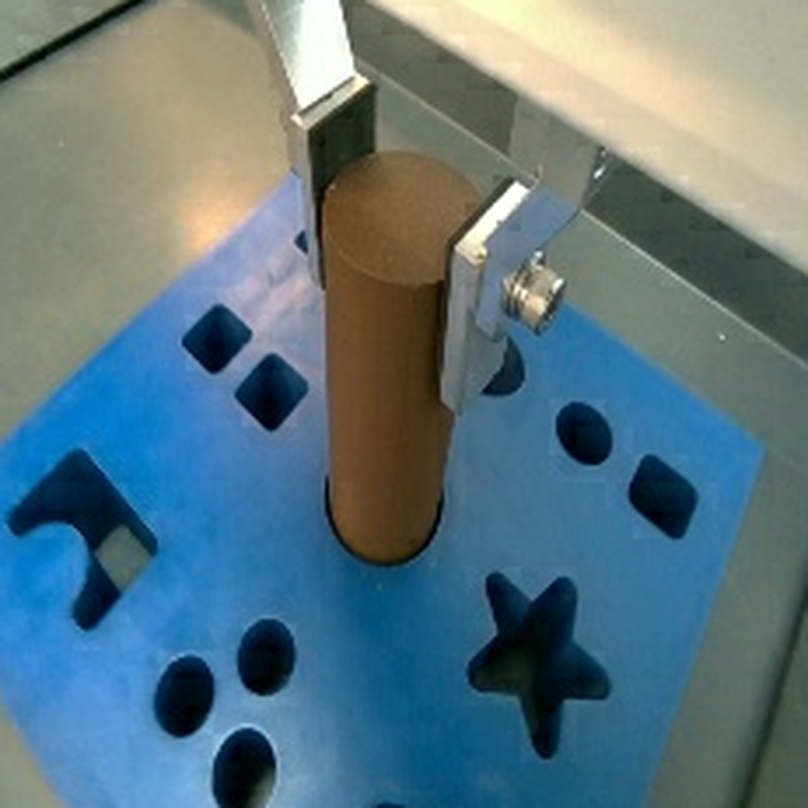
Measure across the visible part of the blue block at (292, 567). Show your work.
Actual span ≈ 23.9 cm
Opposite edges: (13, 438), (664, 739)
Span in the image = sqrt((664 - 13)^2 + (739 - 438)^2) = 717 px
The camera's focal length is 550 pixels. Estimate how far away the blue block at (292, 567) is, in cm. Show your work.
Depth = focal length * actual span / span in the image = 550 * 23.9 / 717 = 18.3 cm
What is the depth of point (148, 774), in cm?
15.7
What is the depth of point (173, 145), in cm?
36.4
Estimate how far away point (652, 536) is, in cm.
19.6
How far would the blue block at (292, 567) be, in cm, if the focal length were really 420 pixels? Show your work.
Depth = focal length * actual span / span in the image = 420 * 23.9 / 717 = 14.0 cm
